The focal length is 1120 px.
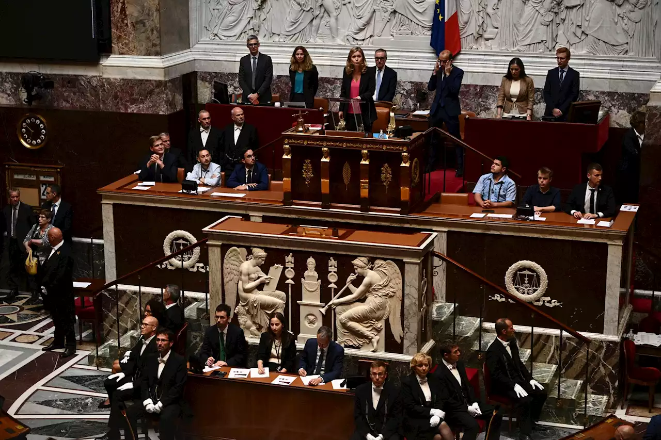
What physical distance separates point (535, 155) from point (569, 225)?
2.31 metres

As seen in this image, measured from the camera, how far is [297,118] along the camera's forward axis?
14789mm

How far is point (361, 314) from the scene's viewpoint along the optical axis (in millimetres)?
11539

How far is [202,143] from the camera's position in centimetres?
1477

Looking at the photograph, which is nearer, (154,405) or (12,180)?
(154,405)

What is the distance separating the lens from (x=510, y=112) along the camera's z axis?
14828mm

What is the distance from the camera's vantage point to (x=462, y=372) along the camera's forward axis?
418 inches

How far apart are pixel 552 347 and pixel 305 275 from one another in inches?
112

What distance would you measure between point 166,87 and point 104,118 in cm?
99

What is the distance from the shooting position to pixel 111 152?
15844 millimetres

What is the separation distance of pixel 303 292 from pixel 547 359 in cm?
282

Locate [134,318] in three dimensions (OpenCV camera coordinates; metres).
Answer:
(-2.41, 1.21, 13.77)

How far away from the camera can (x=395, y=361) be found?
11.5 metres

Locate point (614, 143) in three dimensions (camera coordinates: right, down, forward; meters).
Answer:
(3.79, -1.03, 14.96)

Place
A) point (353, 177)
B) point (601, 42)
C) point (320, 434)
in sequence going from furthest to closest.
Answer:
point (601, 42)
point (353, 177)
point (320, 434)

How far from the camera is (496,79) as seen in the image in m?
15.7

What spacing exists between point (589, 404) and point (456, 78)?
4.93m

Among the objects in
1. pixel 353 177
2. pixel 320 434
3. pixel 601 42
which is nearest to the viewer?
pixel 320 434

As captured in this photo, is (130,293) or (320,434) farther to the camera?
(130,293)

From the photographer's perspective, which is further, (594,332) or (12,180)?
(12,180)

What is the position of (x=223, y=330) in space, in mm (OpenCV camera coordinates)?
(-1092, 1131, 11461)

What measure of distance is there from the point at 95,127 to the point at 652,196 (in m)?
7.71

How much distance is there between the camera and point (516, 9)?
15633mm
